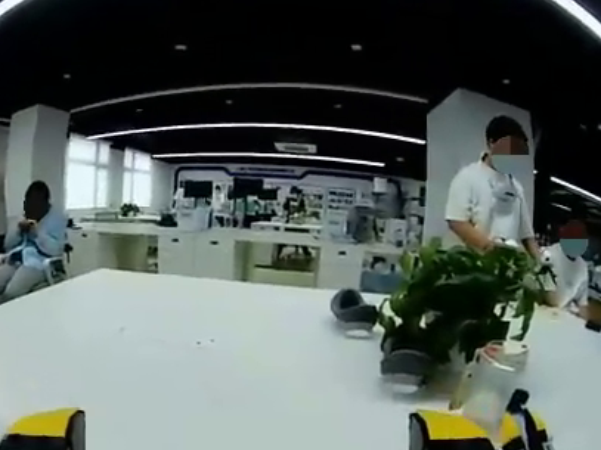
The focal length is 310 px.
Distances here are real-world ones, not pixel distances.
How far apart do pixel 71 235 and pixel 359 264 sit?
291.3 centimetres

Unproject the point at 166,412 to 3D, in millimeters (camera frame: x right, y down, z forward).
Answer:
(-195, 278, 372)

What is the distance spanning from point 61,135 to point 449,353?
14.424ft

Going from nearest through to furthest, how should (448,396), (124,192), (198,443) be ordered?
(198,443), (448,396), (124,192)

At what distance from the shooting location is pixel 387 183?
498.3 centimetres

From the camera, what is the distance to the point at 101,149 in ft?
14.535

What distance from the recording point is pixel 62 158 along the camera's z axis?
3.132 m

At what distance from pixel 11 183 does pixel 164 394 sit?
3.980 m

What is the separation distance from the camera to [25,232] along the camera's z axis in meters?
1.572

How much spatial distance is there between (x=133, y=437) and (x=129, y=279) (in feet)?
3.050

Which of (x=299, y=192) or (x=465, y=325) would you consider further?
(x=299, y=192)

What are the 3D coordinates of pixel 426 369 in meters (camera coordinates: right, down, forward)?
(0.227, 0.236, 0.468)

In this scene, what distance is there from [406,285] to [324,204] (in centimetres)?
431.5

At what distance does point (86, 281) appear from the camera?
0.988 m

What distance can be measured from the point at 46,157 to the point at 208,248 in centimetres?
249.3

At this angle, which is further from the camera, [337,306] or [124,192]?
[124,192]

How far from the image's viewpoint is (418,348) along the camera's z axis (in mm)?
536

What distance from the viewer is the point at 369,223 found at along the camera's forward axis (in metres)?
3.209

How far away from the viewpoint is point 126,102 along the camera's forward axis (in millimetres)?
3218

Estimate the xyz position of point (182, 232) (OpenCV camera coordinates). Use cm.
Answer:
(-107.6, 5.0, 272.1)

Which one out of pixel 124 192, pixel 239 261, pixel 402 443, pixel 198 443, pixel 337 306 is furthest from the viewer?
pixel 124 192

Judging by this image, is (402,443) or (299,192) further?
(299,192)

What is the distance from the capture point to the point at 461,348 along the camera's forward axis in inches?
19.63
